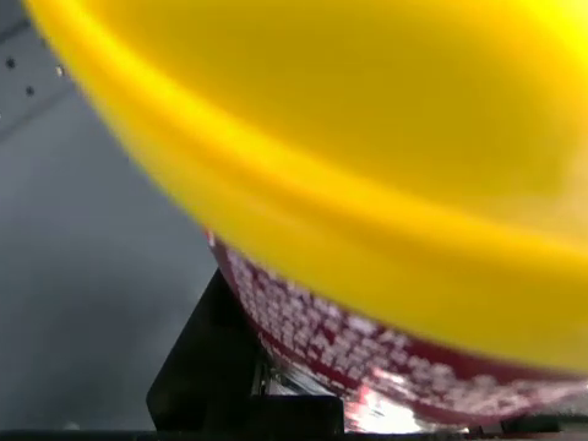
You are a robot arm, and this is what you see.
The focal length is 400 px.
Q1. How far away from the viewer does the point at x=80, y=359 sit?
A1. around 19.5 centimeters

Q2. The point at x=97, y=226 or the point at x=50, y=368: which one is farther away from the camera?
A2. the point at x=97, y=226

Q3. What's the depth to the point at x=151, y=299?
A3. around 21.5 centimeters

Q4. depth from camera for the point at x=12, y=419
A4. around 18.1 centimeters

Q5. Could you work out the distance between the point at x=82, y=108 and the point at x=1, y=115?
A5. around 4.2 centimeters

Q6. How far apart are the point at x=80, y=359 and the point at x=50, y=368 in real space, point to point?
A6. around 1.2 centimeters

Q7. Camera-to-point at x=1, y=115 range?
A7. around 24.2 centimeters

